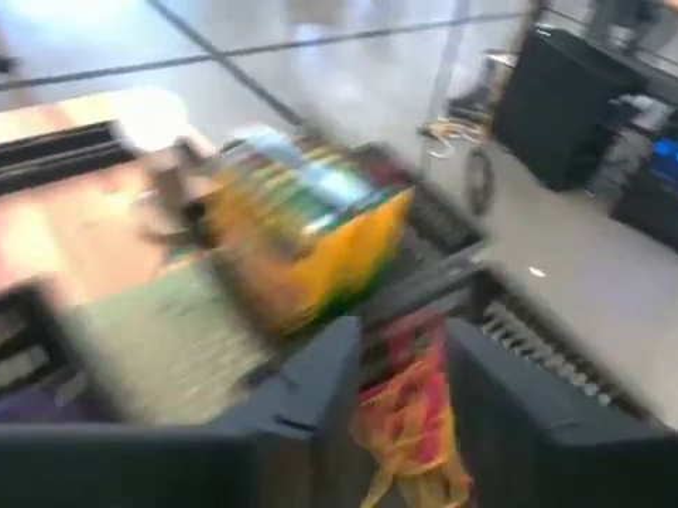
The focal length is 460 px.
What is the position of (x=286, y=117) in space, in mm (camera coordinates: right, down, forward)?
(-258, -674, 2288)

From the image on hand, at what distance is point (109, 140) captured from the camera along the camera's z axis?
61.2 cm

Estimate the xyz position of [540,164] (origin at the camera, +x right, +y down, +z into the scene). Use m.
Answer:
(0.994, -0.441, 2.194)

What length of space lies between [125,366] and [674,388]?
1.764 metres

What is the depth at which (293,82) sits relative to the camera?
2.573m

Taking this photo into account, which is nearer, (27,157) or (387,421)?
(387,421)

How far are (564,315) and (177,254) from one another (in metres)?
1.517

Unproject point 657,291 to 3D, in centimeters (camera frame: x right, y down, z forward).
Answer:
(130.1, 15.3, 177.7)

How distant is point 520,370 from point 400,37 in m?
3.621

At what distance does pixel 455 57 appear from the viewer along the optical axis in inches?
124.05

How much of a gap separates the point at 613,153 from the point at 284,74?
181.9cm

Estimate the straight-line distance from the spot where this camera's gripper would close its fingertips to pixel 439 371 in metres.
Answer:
0.145

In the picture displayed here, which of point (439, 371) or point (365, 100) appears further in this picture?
point (365, 100)

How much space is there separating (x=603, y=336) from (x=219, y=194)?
1713 millimetres

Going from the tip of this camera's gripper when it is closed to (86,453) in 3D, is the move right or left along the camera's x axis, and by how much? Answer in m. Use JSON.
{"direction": "left", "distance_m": 0.036}

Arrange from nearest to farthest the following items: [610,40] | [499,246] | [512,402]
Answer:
1. [512,402]
2. [499,246]
3. [610,40]

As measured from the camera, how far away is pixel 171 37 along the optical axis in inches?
107.56

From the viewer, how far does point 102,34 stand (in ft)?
8.628

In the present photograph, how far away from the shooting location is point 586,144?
201.4 centimetres

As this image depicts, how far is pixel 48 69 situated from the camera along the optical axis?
2293 millimetres

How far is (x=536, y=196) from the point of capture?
213.7 centimetres

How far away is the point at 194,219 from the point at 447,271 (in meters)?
0.359

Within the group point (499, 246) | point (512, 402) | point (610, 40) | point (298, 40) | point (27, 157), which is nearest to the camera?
point (512, 402)

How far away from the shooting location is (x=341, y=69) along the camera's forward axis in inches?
109.47

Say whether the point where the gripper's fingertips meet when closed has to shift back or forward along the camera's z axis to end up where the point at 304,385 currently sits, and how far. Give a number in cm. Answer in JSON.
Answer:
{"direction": "back", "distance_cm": 3.8}

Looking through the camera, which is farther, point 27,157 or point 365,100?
point 365,100

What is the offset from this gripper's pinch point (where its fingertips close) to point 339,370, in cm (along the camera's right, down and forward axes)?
(-1.7, 0.0, -3.1)
